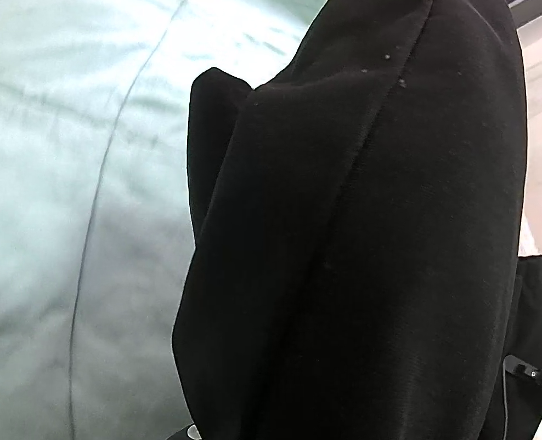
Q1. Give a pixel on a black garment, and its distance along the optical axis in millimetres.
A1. (x=358, y=258), 60 millimetres

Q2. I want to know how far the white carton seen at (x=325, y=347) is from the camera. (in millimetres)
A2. not in this picture

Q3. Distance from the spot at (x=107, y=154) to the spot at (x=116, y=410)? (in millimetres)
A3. 226 millimetres

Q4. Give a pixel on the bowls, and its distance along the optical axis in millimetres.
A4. bowls not visible

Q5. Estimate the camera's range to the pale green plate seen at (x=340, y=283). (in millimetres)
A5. no pale green plate in view

